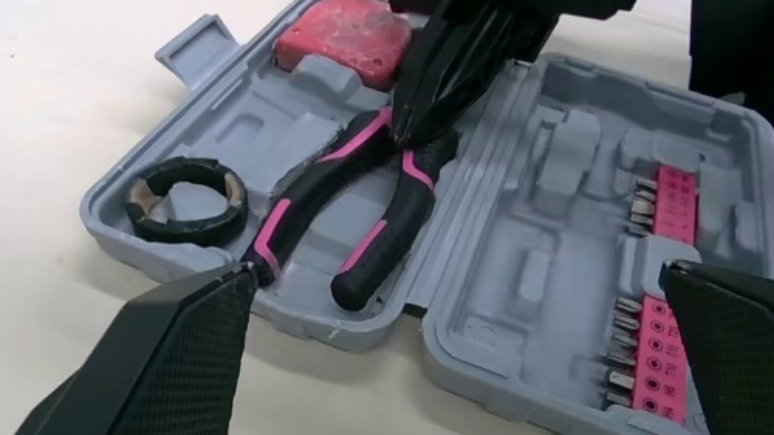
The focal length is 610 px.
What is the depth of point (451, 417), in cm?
19.4
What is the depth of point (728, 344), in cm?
8.3
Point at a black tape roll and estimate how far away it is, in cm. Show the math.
Location: (152, 184)
Opposite edges: (126, 196), (246, 205)
Size in the image = √((246 − 126)² + (205 − 196)²) = 120 px
Actual size ≈ 4.4 cm
Depth = focal length × actual size ÷ size in the image = 610 × 4.4 ÷ 120 = 22.4 cm
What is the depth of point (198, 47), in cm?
27.7
